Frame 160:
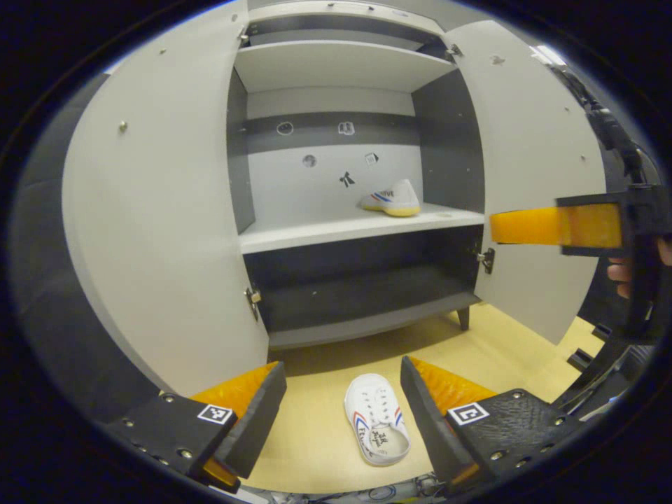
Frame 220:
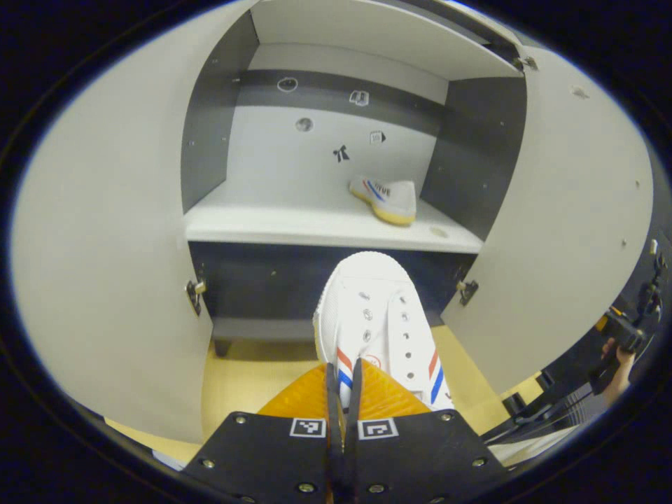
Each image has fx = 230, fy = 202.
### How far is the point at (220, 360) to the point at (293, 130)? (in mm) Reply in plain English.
They're about 464 mm apart.

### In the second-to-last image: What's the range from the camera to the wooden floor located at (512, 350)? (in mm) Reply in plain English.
Its depth is about 345 mm.

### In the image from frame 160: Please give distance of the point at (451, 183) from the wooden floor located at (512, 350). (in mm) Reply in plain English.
The distance is about 480 mm.

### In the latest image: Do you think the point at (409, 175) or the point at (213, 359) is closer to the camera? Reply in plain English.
It looks like the point at (213, 359) is nearer.

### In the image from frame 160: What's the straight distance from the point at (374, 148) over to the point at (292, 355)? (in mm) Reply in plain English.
Close to 629 mm.

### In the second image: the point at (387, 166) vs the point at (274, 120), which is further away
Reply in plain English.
The point at (387, 166) is deeper.

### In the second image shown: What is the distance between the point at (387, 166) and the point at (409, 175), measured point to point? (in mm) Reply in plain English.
Roughly 54 mm.

